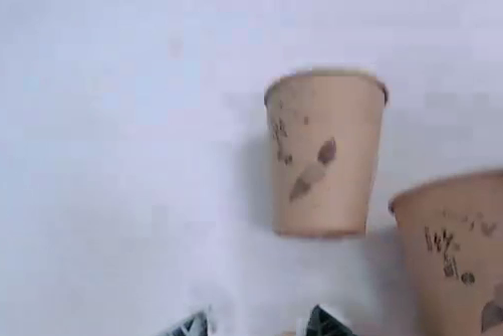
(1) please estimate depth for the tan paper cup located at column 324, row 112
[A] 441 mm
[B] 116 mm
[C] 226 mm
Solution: [C]
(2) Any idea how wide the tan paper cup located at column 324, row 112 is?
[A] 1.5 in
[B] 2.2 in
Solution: [B]
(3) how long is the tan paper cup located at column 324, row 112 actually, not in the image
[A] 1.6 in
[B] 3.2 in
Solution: [B]
